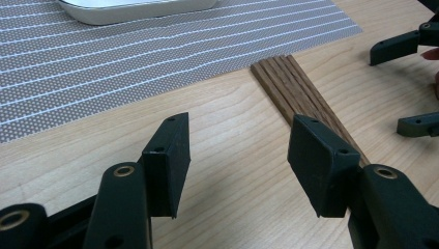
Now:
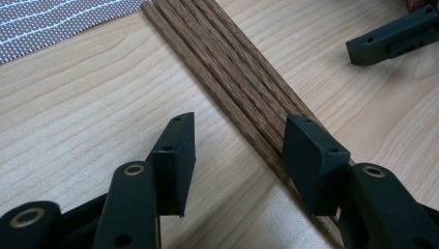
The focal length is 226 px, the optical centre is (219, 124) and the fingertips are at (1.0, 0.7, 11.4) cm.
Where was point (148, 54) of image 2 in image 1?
[256, 102]
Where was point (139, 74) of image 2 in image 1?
[250, 117]
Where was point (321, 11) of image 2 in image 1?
[373, 88]
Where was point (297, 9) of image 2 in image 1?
[357, 84]
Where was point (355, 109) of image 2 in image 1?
[401, 169]
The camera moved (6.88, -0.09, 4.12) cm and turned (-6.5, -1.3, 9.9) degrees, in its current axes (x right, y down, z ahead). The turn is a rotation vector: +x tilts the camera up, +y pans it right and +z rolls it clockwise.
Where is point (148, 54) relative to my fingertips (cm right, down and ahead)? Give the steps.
Match in image 1: (256, 102)
Lens distortion: small
With the camera's turn undone = (256, 102) rotated by (6.5, 1.3, -9.9) degrees = (255, 69)
Disparity in x = 255 - 148 = 107 px
Pixels from centre = 255 - 219 = 36 px
Depth = (focal length · move right - pixels from centre · move ahead) / disparity = (226 · 6.88 - 36 · 4.12) / 107 = (1554.88 - 148.32) / 107 = 1406.56 / 107 = 13.1 cm
Right of the camera = (x - centre x) · depth / focal length = (148 - 219) · 13.1 / 226 = -4.1 cm
Down from the camera = (y - centre y) · depth / focal length = (54 - 124) · 13.1 / 226 = -4.1 cm
Offset = (right, down, depth) - fingertips = (-4.1, -4.1, 13.1) - (1.0, 0.7, 11.4) = (-5.1, -4.8, 1.7) cm
Would closing now pinch that exact spot? no
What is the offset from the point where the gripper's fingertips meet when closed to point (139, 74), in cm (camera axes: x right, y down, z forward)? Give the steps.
Match in image 1: (250, 117)
Lens distortion: small
With the camera's turn undone = (250, 117) rotated by (6.5, 1.3, -9.9) degrees = (252, 85)
Disparity in x = 252 - 139 = 113 px
Pixels from centre = 252 - 219 = 33 px
Depth = (focal length · move right - pixels from centre · move ahead) / disparity = (226 · 6.88 - 33 · 4.12) / 113 = (1554.88 - 135.96) / 113 = 1418.92 / 113 = 12.6 cm
Right of the camera = (x - centre x) · depth / focal length = (139 - 219) · 12.6 / 226 = -4.5 cm
Down from the camera = (y - centre y) · depth / focal length = (74 - 124) · 12.6 / 226 = -2.8 cm
Offset = (right, down, depth) - fingertips = (-4.5, -2.8, 12.6) - (1.0, 0.7, 11.4) = (-5.5, -3.5, 1.2) cm
Would closing now pinch that exact spot? no
